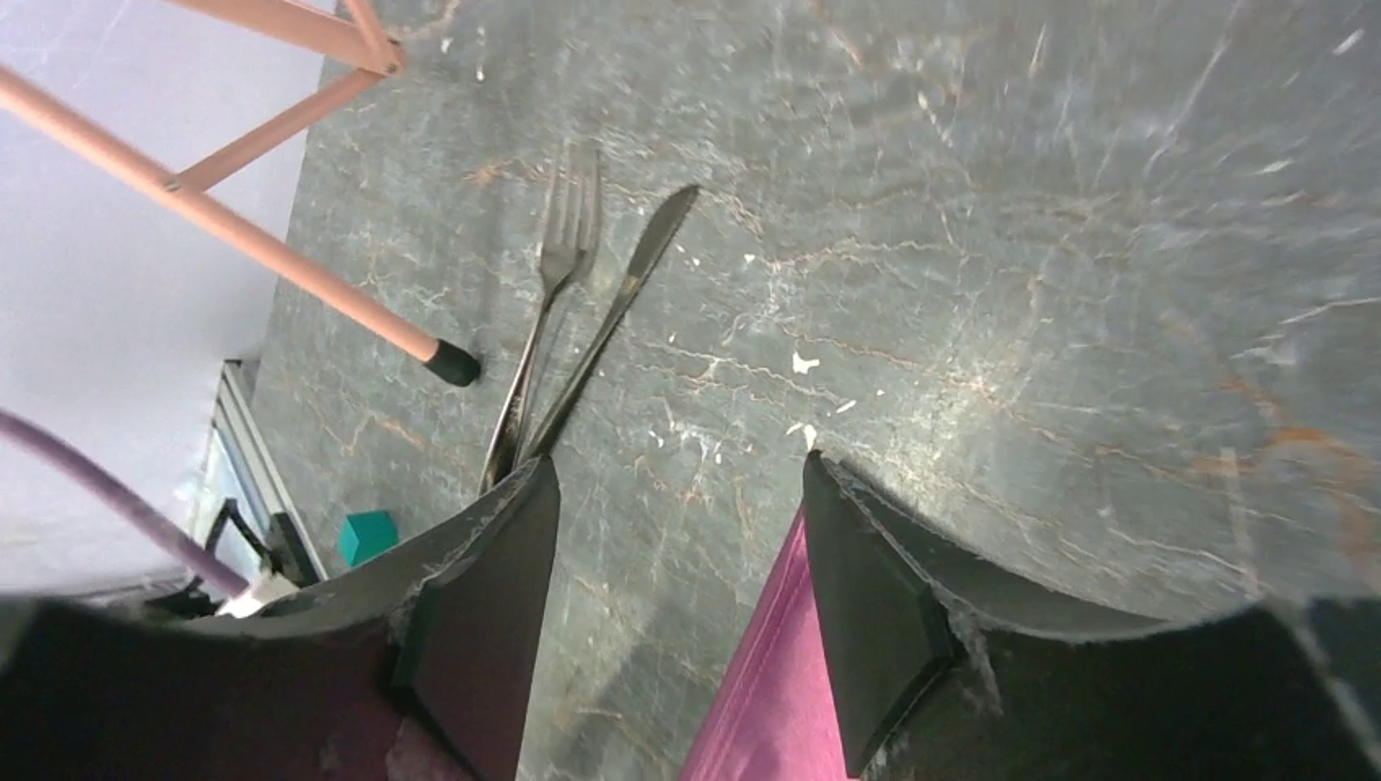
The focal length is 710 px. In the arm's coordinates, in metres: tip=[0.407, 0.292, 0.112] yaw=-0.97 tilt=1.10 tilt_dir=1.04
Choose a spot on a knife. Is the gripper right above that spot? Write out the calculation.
Knife: pixel (663, 223)
Spot straight below the gripper: (886, 457)
Error right in the picture: about -0.096 m
Error up in the picture: about 0.094 m
Picture right, in the arm's axes = (cos(yaw), sin(yaw)) = (cos(-0.97), sin(-0.97)) = (0.565, -0.825)
Picture up, in the arm's axes = (-sin(yaw), cos(yaw)) = (0.825, 0.565)
Move = error right * picture right + error up * picture up = -0.096 * (0.565, -0.825) + 0.094 * (0.825, 0.565) = (0.023, 0.132) m
Target = tip + move = (0.407, 0.292) + (0.023, 0.132) = (0.430, 0.424) m
Length of the move = sqrt(0.023^2 + 0.132^2) = 0.134 m
Lined up (within 0.02 m)? 0.134 >= 0.02, so no
